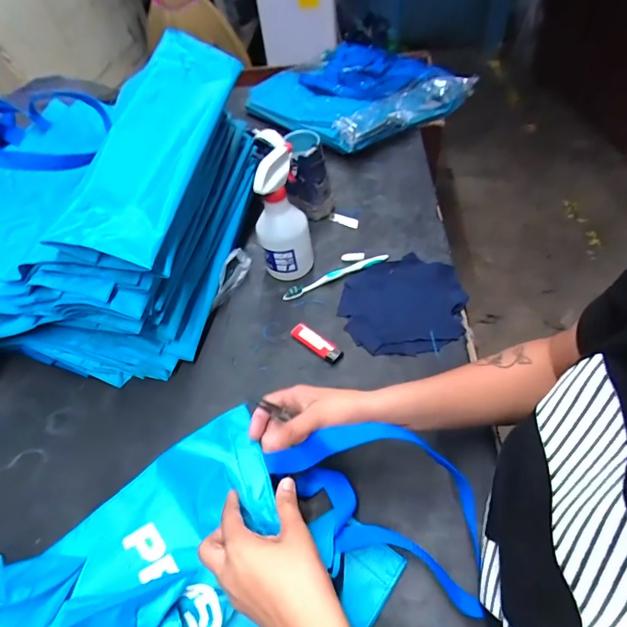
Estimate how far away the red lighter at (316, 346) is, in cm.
54.1
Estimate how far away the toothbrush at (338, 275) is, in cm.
61.5
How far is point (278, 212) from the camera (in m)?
0.543
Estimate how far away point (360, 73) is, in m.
0.888
